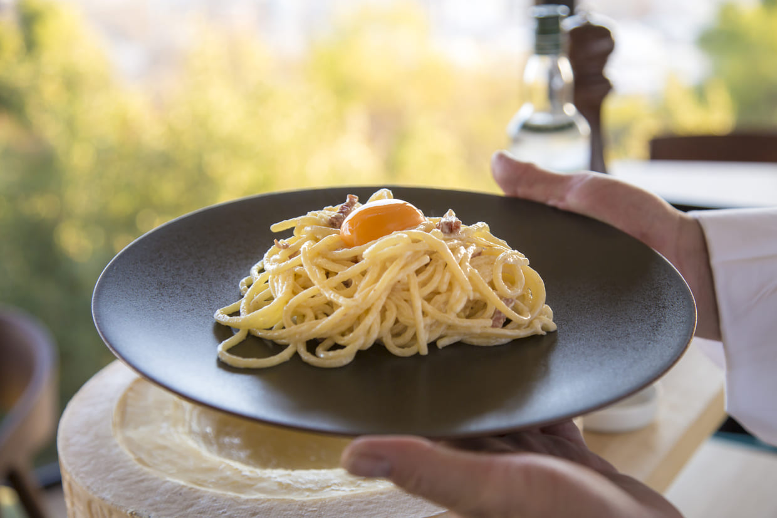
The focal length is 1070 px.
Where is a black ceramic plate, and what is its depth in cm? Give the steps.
Position in the image: (386, 388)
Edges: (93, 313), (689, 332)
Apparent size = √((689 − 93)² + (332 − 313)²) = 596 px
Real size ≈ 27.5 cm
Depth = focal length × real size / apparent size = 1070 × 27.5 / 596 = 49.4 cm
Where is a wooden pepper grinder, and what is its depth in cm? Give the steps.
Position in the image: (591, 76)
Edges: (572, 2), (598, 171)
Apparent size = √((598 − 572)² + (171 − 2)²) = 171 px
Real size ≈ 12.6 cm
Depth = focal length × real size / apparent size = 1070 × 12.6 / 171 = 78.8 cm
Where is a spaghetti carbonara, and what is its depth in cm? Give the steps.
Position in the image: (382, 287)
Edges: (217, 312), (541, 279)
Apparent size = √((541 − 217)² + (312 − 279)²) = 326 px
Real size ≈ 16.3 cm
Depth = focal length × real size / apparent size = 1070 × 16.3 / 326 = 53.5 cm
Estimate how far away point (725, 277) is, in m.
0.630
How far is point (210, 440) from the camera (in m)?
0.561
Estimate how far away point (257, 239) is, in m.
0.593
